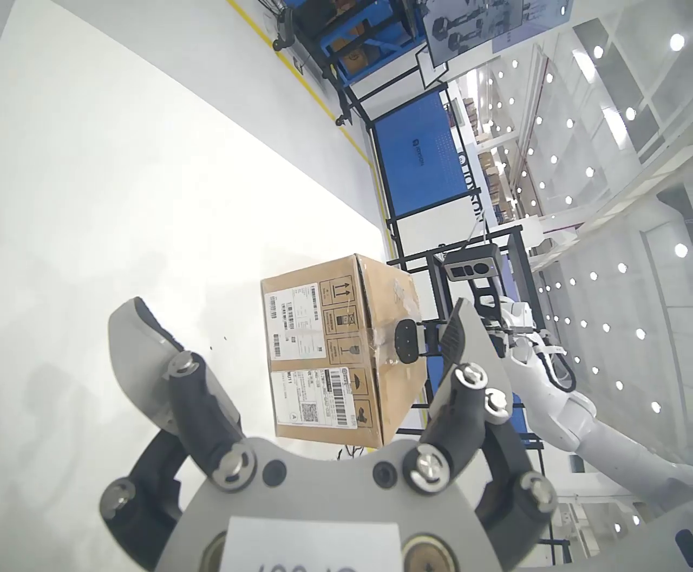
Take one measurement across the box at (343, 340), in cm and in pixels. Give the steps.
Actual span ≈ 23.1 cm
Endpoints: (335, 260), (355, 444)
Span in the image = √((355 - 335)² + (444 - 260)²) = 185 px
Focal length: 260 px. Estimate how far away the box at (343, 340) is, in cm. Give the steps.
Distance = focal length · actual span / span in the image = 260 · 23.1 / 185 = 32.5 cm
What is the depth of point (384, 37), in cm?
249.8
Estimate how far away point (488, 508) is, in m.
0.07
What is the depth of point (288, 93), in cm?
195.0
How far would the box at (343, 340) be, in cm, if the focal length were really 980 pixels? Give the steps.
Distance = focal length · actual span / span in the image = 980 · 23.1 / 185 = 122.4 cm
